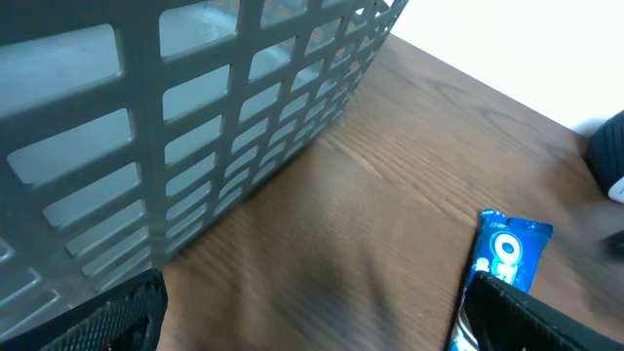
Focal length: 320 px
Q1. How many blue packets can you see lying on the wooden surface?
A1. There is one blue packet.

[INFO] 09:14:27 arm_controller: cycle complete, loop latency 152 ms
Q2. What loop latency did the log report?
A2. The log reported a loop latency of 152 ms.

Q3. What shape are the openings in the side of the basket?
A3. They are roughly rectangular with rounded corners.

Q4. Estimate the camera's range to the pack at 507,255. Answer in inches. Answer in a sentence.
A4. Seen from the camera, the pack at 507,255 lies at a depth of 10.8in.

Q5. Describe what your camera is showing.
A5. A grey plastic basket with a grid of openings stands on a brown wood-grain surface, with a small blue and white packet lying to its right and dark gripper fingers at the bottom edge.

